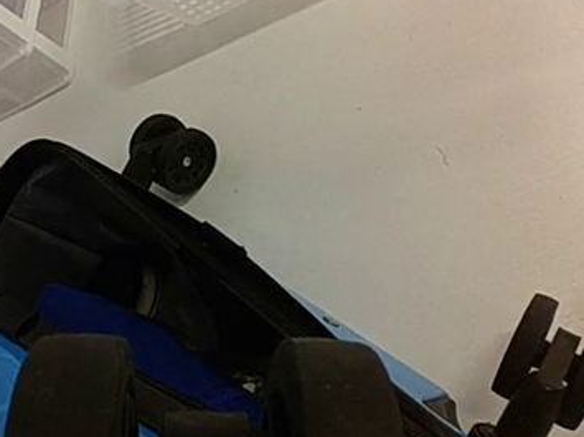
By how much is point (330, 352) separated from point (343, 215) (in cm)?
33.3

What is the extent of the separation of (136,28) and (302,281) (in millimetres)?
343

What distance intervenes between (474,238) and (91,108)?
40.1 centimetres

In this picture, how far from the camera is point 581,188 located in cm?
33.9

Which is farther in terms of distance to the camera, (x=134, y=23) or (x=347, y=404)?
(x=134, y=23)

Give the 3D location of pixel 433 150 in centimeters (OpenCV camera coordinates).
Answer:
(10.1, -4.7, 39.0)

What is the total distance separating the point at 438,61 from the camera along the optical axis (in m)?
0.41

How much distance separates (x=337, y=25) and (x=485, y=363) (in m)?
0.29

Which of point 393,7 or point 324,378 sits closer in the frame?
point 324,378

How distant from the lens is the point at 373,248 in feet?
1.26

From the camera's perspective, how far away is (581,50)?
36.3 cm

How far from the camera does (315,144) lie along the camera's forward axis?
1.410 feet

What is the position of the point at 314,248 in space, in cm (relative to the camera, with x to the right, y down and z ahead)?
(1.6, 2.1, 40.3)

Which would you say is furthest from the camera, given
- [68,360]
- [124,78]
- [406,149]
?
[124,78]

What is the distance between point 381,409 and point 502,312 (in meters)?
0.30

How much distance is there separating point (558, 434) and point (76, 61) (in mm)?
587

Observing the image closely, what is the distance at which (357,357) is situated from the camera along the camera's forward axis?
0.234ft

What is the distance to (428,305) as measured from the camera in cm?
35.8

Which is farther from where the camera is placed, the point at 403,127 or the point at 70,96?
the point at 70,96

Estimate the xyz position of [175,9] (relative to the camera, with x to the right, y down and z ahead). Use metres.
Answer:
(-0.100, -0.186, 0.468)

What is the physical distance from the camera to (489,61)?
1.282 feet

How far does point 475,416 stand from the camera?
0.32m

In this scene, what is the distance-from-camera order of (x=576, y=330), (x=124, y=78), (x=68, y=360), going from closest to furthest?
(x=68, y=360), (x=576, y=330), (x=124, y=78)
